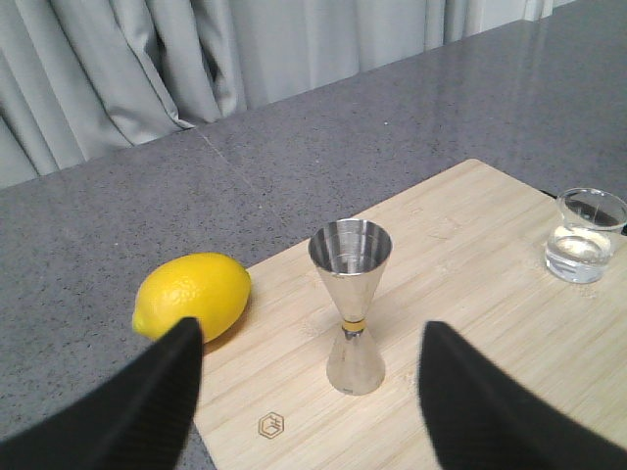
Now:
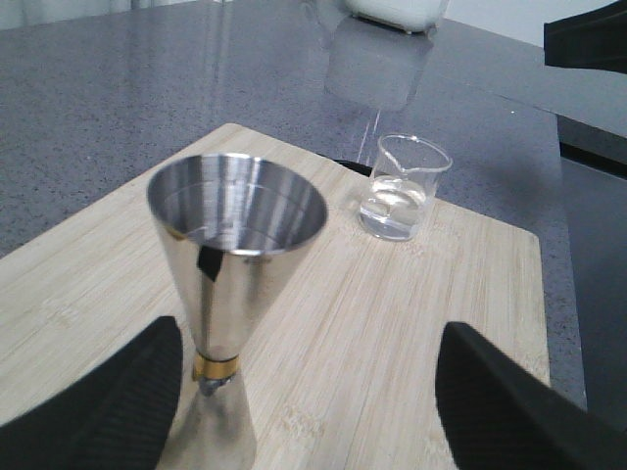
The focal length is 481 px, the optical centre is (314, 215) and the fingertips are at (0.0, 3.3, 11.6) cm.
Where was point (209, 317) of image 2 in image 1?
[339, 300]
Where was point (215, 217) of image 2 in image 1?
[347, 250]
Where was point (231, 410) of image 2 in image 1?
[361, 351]
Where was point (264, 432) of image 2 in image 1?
[390, 376]
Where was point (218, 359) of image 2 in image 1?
[349, 321]
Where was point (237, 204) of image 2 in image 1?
[358, 243]
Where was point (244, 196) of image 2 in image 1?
[359, 240]
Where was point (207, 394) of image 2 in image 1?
[348, 339]
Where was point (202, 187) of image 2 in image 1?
[339, 236]
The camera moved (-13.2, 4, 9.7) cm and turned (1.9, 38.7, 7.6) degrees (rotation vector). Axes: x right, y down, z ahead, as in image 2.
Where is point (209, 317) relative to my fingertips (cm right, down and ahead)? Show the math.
Same point in image 1: (339, 300)
Lens distortion: small
With the camera's turn undone = (339, 300) rotated by (-1.9, -38.7, -7.6) degrees = (-15, 358)
Parallax in x = -15 − 209 = -224 px
Pixels from centre = -15 − 314 = -329 px
Depth = (focal length × move right − pixels from centre × move ahead) / parallax = (481 × (-13.2) − (-329) × 9.7) / (-224) = (-6349.2 − (-3191.3)) / (-224) = -3157.9 / (-224) = 14.1 cm
Right of the camera = (x − centre x) × depth / focal length = (209 − 314) × 14.1 / 481 = -3.1 cm
Down from the camera = (y − centre y) × depth / focal length = (317 − 215) × 14.1 / 481 = 3.0 cm
Offset = (right, down, depth) − fingertips = (-3.1, 3.0, 14.1) − (0.0, 3.3, 11.6) = (-3.1, -0.3, 2.5) cm
Is that point where the fingertips would close? no
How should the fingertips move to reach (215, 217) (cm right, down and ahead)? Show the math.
Same point in image 1: (347, 250)
Lens distortion: small
With the camera's turn undone = (347, 250) rotated by (-1.9, -38.7, -7.6) degrees = (-12, 296)
Parallax in x = -12 − 215 = -227 px
Pixels from centre = -12 − 314 = -326 px
Depth = (focal length × move right − pixels from centre × move ahead) / parallax = (481 × (-13.2) − (-326) × 9.7) / (-227) = (-6349.2 − (-3162.2)) / (-227) = -3187 / (-227) = 14.0 cm
Right of the camera = (x − centre x) × depth / focal length = (215 − 314) × 14.0 / 481 = -2.9 cm
Down from the camera = (y − centre y) × depth / focal length = (217 − 215) × 14.0 / 481 = 0.1 cm
Offset = (right, down, depth) − fingertips = (-2.9, 0.1, 14.0) − (0.0, 3.3, 11.6) = (-2.9, -3.2, 2.4) cm
Is that point where the fingertips would close? no
